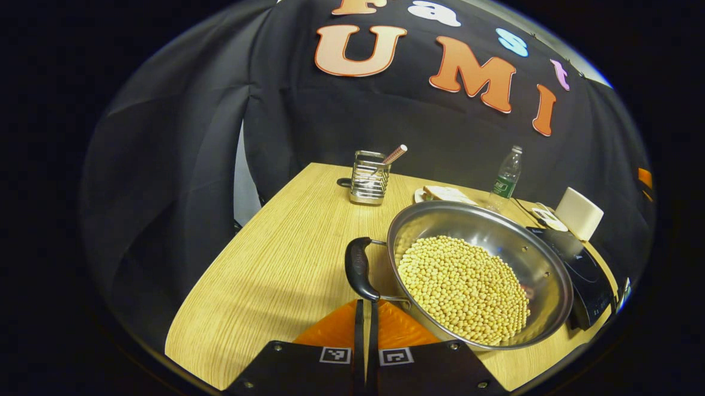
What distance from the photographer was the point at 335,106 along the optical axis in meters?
0.602

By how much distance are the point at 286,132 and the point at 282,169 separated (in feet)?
0.566

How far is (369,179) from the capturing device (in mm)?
384

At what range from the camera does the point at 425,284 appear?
0.197 metres

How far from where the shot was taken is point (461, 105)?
0.524 meters

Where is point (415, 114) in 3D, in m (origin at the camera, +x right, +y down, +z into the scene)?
(0.209, -0.328, 0.577)

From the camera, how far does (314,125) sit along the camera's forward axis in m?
0.649

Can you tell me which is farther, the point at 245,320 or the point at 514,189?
the point at 514,189

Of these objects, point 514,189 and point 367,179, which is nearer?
point 367,179

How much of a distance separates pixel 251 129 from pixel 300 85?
25.4cm

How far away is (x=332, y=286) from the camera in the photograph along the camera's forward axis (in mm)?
190

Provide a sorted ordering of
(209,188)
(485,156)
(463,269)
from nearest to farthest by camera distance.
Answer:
1. (463,269)
2. (209,188)
3. (485,156)

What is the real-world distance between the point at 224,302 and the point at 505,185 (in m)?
0.633

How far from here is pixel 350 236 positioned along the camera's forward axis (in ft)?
0.934

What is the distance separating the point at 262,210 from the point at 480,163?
748 millimetres

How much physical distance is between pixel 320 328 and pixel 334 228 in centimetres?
21.2

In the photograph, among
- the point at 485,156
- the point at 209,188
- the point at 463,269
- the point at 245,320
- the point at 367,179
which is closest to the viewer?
the point at 245,320

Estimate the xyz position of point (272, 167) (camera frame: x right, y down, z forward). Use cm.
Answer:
(-32.3, -14.1, 71.6)

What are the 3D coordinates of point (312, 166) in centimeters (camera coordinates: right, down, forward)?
(-12.4, -11.1, 57.7)

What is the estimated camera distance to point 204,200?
1.676 ft

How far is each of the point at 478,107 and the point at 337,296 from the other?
0.763m

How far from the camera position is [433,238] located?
0.282 meters

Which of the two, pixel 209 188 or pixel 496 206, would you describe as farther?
pixel 209 188
